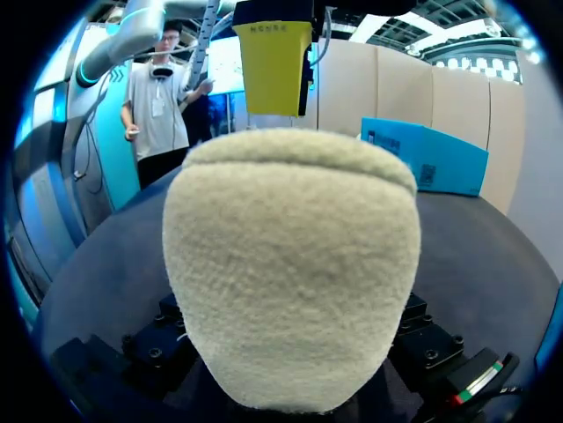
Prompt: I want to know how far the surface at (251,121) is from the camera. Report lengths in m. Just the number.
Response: 1.820

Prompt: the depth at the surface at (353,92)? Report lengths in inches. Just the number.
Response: 61.3

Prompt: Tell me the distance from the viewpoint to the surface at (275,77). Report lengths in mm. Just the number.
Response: 128

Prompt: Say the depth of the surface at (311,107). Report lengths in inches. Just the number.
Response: 66.7

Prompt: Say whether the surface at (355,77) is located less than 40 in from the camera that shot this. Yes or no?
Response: no

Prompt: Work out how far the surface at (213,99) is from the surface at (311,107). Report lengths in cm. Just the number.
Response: 106.8

